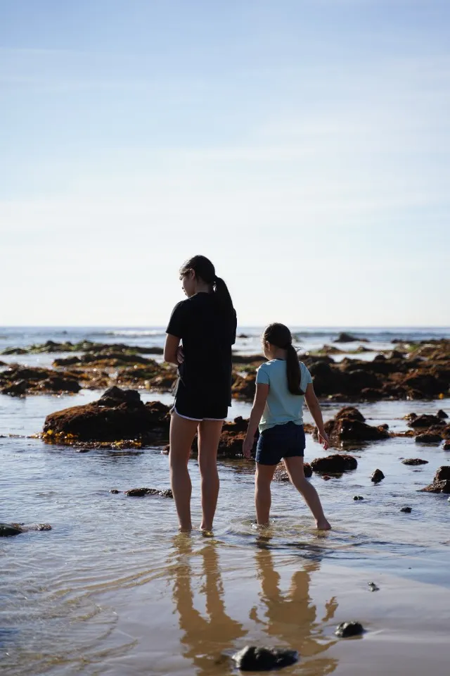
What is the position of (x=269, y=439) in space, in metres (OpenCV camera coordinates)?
(0.35, 0.80, 6.13)

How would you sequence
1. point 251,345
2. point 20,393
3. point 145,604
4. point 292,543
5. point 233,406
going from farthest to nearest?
1. point 251,345
2. point 20,393
3. point 233,406
4. point 292,543
5. point 145,604

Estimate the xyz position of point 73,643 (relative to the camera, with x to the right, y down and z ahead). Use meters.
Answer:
(-0.72, 1.45, 3.71)

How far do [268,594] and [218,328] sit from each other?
7.31 feet

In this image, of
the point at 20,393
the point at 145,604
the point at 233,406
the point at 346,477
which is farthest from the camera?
the point at 20,393

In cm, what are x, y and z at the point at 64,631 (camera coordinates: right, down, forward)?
(-80, 146, 387)

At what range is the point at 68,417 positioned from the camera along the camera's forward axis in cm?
1157

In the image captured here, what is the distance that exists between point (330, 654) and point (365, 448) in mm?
7241

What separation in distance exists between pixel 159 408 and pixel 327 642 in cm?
880

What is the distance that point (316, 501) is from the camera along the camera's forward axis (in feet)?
19.8

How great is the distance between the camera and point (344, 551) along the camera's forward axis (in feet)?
17.7

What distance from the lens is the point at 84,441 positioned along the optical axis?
11.2 metres

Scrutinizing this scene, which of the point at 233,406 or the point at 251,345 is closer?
the point at 233,406

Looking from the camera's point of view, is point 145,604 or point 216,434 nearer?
point 145,604

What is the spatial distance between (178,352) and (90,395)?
1381 centimetres

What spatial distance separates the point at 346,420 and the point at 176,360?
19.7ft

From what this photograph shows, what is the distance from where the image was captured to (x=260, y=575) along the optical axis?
480cm

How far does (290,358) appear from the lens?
616 centimetres

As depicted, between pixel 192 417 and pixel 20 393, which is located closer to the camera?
pixel 192 417

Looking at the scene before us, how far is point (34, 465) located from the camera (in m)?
9.05

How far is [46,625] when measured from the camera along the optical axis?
396 centimetres

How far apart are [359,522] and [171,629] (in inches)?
110

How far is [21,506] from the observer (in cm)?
685
